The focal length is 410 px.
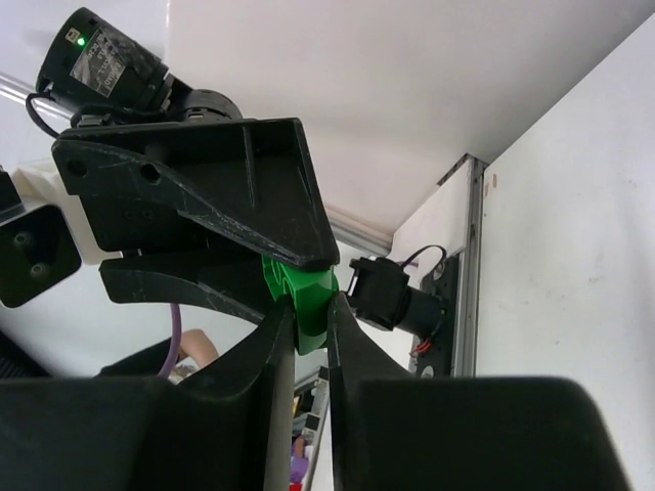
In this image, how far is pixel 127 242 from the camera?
8.02 inches

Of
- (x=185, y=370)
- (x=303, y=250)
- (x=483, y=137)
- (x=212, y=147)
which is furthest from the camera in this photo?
(x=185, y=370)

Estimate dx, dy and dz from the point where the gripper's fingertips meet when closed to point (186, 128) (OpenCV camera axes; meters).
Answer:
(-0.056, -0.071, 0.024)

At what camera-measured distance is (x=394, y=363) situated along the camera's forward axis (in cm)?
8.2

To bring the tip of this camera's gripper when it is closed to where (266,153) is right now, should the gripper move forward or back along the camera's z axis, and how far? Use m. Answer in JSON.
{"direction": "forward", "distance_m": 0.030}

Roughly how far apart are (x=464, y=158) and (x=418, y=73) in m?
0.184

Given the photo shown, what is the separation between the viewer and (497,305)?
0.470 metres

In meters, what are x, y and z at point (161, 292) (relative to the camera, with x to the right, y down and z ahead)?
(-0.082, 0.021, 0.197)

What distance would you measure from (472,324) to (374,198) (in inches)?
16.69

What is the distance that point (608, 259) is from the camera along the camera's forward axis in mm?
346

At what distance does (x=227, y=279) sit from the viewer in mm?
180

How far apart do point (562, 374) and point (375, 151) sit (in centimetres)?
52.3

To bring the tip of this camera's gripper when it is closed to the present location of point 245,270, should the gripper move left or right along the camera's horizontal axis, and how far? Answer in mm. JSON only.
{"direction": "left", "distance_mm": 33}

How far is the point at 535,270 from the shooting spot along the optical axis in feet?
1.414

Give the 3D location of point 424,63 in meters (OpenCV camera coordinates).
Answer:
(0.143, -0.278, 0.606)

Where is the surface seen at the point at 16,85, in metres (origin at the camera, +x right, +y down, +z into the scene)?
(-0.600, -0.313, 0.767)

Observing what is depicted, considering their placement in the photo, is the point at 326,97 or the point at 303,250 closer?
the point at 303,250

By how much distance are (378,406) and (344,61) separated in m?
0.674

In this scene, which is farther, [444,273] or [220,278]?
[444,273]

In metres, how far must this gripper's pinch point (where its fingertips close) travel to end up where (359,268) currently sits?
0.389

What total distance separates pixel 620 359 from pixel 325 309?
0.281 meters

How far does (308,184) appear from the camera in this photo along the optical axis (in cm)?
15.6

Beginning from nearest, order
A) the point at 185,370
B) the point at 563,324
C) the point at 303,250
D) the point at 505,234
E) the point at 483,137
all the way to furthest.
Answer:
1. the point at 303,250
2. the point at 563,324
3. the point at 505,234
4. the point at 483,137
5. the point at 185,370

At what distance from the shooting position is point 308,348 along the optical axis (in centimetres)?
14.1

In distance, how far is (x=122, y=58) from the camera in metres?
0.226

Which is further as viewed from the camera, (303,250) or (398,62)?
(398,62)

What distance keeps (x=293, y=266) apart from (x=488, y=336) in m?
0.396
